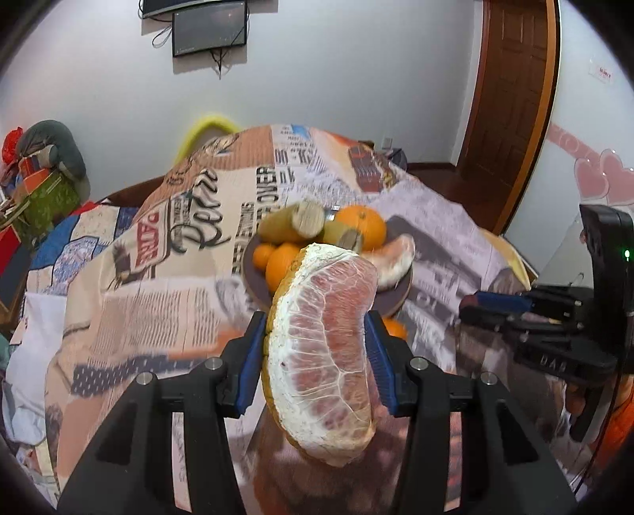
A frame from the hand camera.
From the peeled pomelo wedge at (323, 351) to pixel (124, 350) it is 21.9 cm.
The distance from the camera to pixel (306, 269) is 12.5 cm.
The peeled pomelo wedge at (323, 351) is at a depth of 10.3 cm.
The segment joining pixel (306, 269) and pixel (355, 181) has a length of 39.1 cm.
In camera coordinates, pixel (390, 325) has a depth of 19.4 cm.
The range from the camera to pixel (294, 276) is 12.1 cm.
